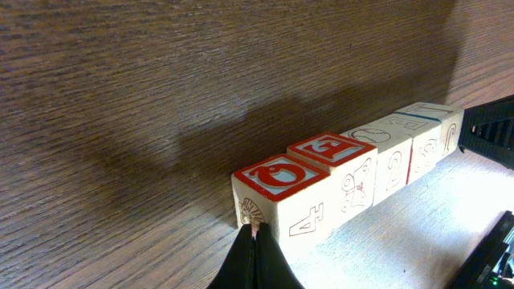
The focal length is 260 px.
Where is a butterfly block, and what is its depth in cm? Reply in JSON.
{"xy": [343, 156], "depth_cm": 10.9}
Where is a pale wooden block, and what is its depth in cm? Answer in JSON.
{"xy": [393, 143], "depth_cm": 12.6}
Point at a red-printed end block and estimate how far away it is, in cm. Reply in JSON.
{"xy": [283, 175], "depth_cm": 10.2}
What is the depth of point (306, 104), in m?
0.12
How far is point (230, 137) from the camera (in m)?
0.11
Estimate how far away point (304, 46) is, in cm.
11.5
